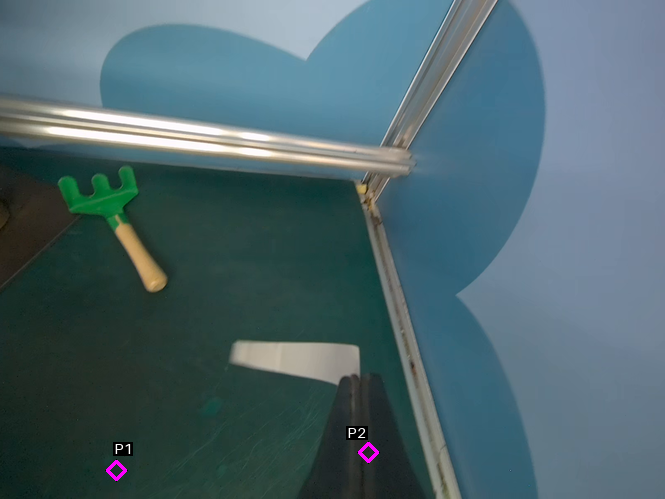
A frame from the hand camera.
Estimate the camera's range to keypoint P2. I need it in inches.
2.5 in
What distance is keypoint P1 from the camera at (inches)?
10.8 in
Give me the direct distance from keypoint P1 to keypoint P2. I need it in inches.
12.8 in
